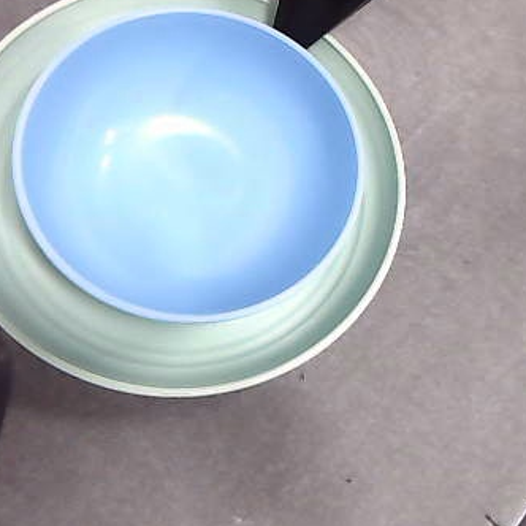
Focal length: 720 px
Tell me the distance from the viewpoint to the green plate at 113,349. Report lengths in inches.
10.5 in
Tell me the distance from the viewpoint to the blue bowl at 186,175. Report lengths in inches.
12.9 in
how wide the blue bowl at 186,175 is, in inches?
5.5 in
